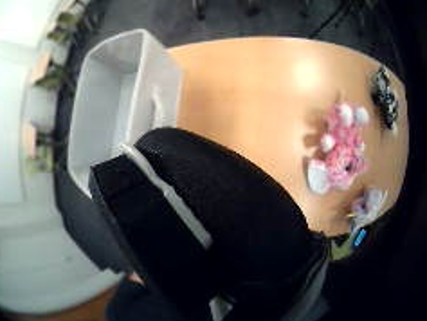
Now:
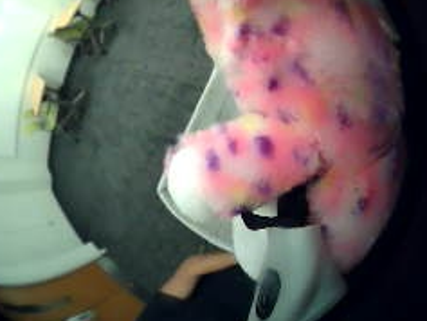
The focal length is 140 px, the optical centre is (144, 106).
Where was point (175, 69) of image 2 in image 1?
hidden
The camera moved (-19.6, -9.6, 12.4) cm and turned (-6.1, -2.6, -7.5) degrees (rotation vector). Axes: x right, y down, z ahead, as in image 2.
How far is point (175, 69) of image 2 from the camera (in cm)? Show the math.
In image 1: hidden, so can't triangulate
Depth ≈ 120.5 cm
